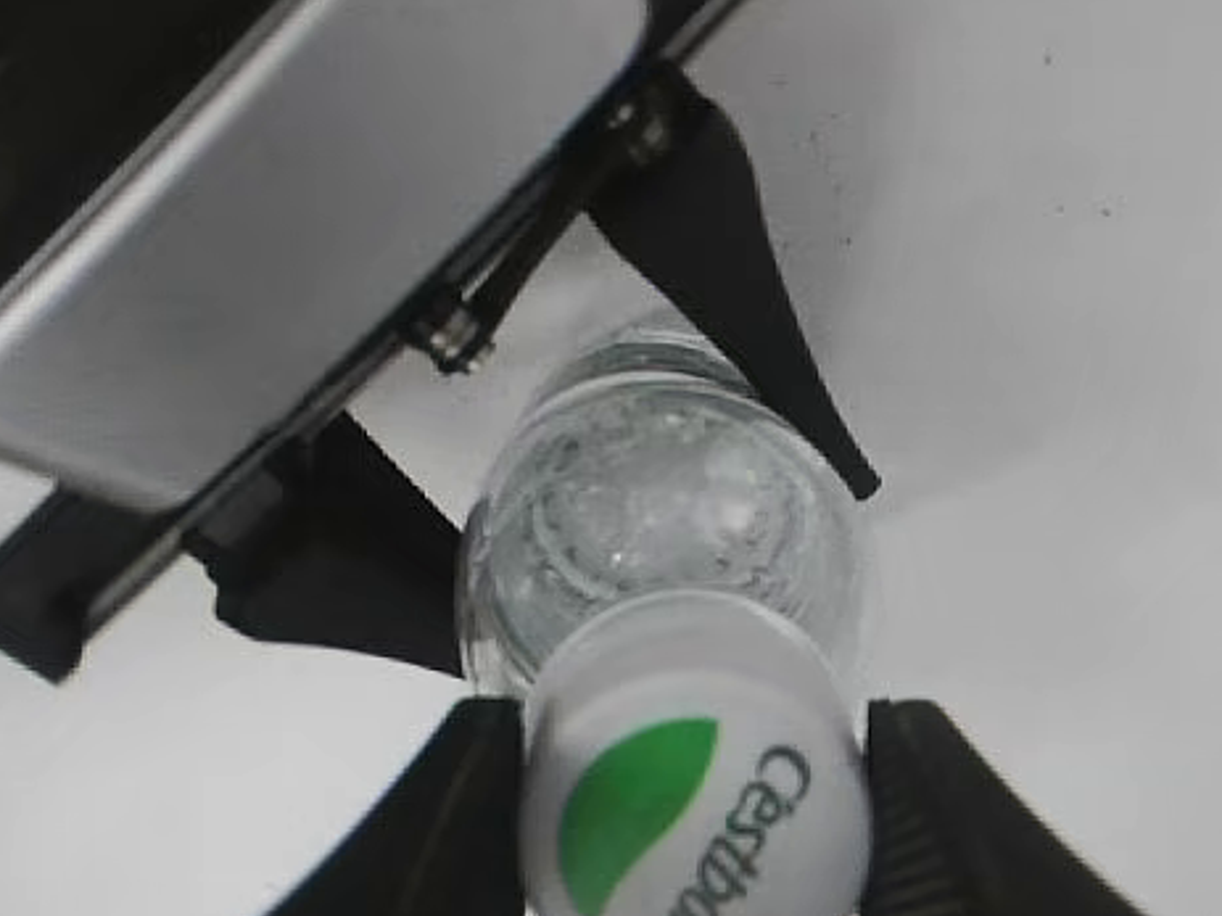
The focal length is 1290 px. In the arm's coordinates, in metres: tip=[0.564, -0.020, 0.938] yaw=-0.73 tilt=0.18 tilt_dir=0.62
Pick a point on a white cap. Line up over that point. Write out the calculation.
White cap: at (692, 835)
Spot straight below the gripper: (698, 799)
Offset right in the image ≈ -0.002 m
Offset up in the image ≈ 0.002 m
Image right, in the arm's axes = (cos(yaw), sin(yaw)) = (cos(-0.73), sin(-0.73)) = (0.745, -0.667)
Image up, in the arm's axes = (-sin(yaw), cos(yaw)) = (0.667, 0.745)
Move = offset right * image right + offset up * image up = -0.002 * (0.745, -0.667) + 0.002 * (0.667, 0.745) = (0.000, 0.003) m
Goal = tip + move = (0.564, -0.020) + (0.000, 0.003) = (0.564, -0.017) m
Distance to move = sqrt(0.000^2 + 0.003^2) = 0.003 m
Lined up already (within 0.02 m)? 0.003 < 0.02, so yes
